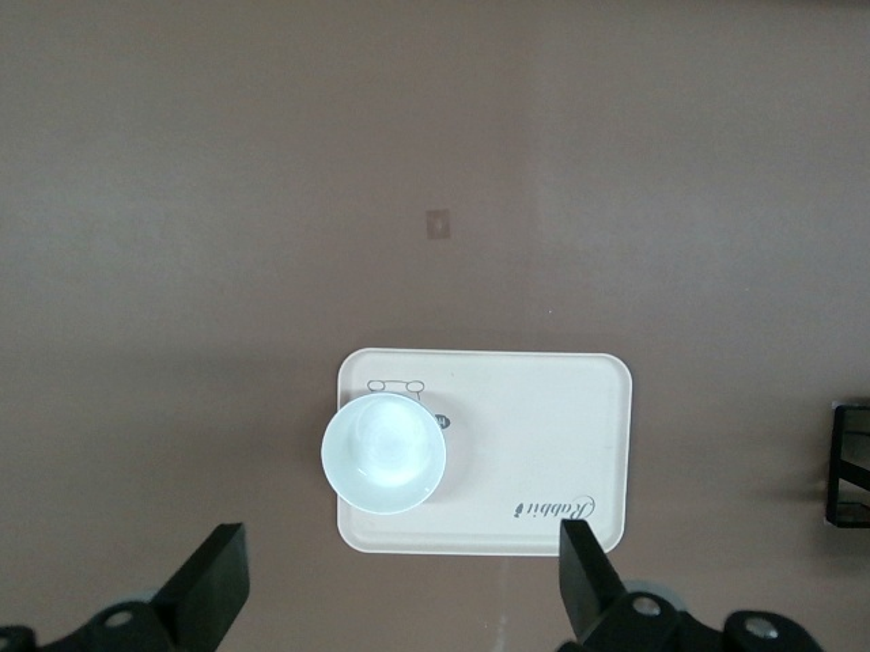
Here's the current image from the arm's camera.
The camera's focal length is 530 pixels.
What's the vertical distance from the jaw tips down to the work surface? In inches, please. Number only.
15.4
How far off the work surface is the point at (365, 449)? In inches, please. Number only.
0.7
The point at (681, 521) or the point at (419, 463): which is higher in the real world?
point at (419, 463)
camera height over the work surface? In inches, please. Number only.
21.7
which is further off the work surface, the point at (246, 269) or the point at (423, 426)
point at (423, 426)
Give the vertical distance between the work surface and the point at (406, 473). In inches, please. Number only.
0.8
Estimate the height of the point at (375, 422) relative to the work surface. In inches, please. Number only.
0.7
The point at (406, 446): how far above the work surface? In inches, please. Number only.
0.7
